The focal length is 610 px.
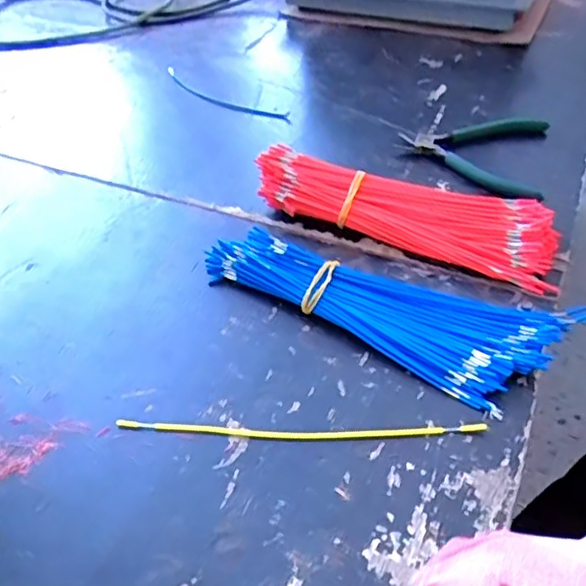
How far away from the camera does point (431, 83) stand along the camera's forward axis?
707 millimetres

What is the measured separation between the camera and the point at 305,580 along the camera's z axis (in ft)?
1.041

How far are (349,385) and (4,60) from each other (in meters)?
0.689

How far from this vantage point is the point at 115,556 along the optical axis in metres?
0.332

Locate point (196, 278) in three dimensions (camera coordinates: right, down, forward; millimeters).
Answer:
(-77, -12, 488)

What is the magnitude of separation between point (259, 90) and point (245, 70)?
61 mm

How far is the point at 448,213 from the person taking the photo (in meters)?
0.486

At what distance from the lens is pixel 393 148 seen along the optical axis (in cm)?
60.7

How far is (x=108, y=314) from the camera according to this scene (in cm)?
46.8

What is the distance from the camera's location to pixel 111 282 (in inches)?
19.39

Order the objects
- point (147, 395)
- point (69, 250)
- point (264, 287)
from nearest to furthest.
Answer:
point (147, 395)
point (264, 287)
point (69, 250)

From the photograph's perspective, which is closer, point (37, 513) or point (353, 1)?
point (37, 513)

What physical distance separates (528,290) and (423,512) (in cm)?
19.9

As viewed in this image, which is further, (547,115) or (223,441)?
(547,115)

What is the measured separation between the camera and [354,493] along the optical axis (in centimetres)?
35.0

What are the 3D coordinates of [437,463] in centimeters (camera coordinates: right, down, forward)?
(8.5, 10.0, 36.0)

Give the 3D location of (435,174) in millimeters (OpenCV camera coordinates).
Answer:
(133, -110, 569)

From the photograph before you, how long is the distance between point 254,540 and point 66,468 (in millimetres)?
126

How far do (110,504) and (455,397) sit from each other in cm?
22.0

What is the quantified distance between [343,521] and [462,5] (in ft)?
2.234

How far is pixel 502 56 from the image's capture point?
753mm

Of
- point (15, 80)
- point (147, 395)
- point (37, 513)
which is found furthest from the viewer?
point (15, 80)

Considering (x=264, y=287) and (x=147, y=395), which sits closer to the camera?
(x=147, y=395)
